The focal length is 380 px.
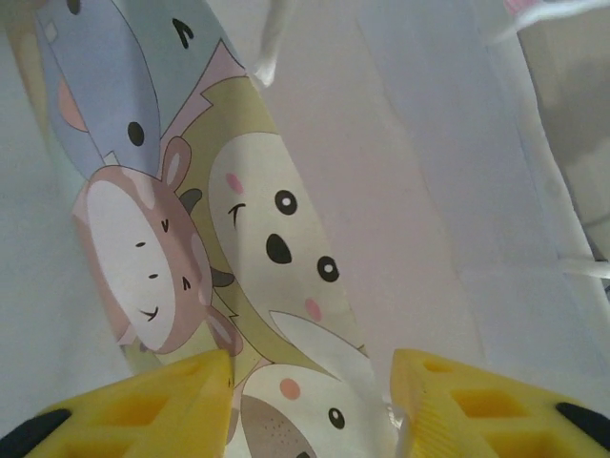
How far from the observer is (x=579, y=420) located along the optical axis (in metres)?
0.059

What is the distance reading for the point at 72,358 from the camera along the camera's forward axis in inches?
10.37

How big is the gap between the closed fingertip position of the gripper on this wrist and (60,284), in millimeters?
249

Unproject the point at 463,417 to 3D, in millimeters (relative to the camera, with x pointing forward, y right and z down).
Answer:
(60, 26, 31)

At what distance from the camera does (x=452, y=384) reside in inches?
2.82

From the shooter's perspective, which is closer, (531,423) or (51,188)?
(531,423)

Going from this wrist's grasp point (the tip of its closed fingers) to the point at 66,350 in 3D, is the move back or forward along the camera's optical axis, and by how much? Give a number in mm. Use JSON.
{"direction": "forward", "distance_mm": 169}

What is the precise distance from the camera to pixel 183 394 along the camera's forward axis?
0.228 ft

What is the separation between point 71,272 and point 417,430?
27.8cm

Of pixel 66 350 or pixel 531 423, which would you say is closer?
pixel 531 423

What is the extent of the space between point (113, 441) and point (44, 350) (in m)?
0.253

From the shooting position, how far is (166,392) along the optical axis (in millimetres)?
72

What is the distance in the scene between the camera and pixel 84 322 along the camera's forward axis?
27.1cm

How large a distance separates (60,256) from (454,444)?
29.4cm

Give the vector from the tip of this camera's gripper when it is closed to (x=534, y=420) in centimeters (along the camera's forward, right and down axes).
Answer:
(-3.4, 3.5, -0.4)

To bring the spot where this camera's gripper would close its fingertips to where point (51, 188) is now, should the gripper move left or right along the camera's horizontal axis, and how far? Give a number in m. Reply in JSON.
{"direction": "left", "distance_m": 0.190}

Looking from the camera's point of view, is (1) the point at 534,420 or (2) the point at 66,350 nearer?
(1) the point at 534,420

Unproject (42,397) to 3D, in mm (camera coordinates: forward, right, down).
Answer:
(251, -178, 114)

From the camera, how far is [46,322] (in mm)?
260

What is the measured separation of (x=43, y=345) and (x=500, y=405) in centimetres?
29.1

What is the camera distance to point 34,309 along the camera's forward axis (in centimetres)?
25.8

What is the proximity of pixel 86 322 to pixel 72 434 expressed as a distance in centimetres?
24.9

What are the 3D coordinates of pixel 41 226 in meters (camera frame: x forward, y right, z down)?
(0.268, -0.191, -0.001)

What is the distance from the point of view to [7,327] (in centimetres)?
24.9

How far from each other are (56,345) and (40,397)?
34mm
